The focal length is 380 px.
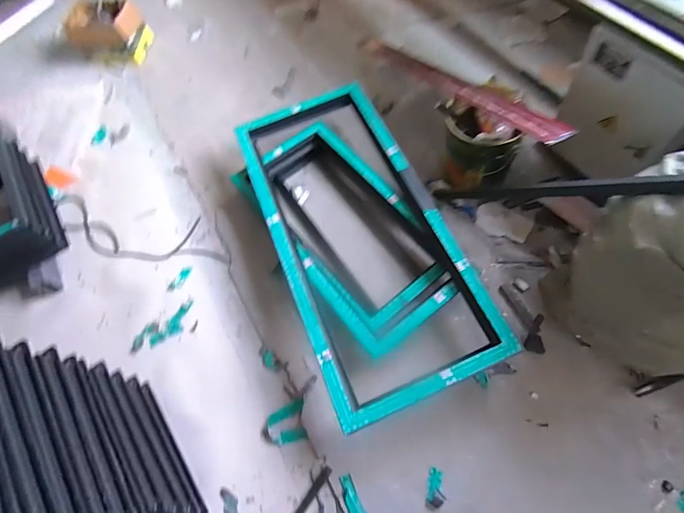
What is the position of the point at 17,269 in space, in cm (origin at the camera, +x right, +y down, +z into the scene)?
(-127.3, 5.2, 161.1)

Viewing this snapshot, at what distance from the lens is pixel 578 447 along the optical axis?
3.892ft

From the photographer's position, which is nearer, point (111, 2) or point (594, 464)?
point (594, 464)

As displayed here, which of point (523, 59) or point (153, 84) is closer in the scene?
point (523, 59)

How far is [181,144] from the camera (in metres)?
2.010

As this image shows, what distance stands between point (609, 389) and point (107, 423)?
1.528m

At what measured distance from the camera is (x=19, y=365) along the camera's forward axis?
0.953 meters

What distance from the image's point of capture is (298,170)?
1.801m

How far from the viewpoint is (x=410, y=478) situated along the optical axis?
1.208 metres

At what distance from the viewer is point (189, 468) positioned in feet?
4.060

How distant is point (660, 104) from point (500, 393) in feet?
3.375

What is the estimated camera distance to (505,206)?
158.0cm

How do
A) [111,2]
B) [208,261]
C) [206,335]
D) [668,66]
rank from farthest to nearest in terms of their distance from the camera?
[111,2] → [208,261] → [206,335] → [668,66]

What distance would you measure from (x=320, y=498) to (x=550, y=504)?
0.716m

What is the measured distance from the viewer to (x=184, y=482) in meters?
1.179

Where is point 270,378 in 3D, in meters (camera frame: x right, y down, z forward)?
(-0.253, 0.436, 1.394)

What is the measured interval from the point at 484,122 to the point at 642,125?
0.498 meters

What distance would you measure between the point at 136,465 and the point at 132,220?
3.738 feet

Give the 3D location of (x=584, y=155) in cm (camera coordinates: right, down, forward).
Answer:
(94.6, -39.2, 142.7)

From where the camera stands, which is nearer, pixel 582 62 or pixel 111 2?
pixel 582 62

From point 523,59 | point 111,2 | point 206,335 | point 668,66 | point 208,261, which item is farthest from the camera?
point 111,2

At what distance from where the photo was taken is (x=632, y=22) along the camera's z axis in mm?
1021

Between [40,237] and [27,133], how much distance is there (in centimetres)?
94.3
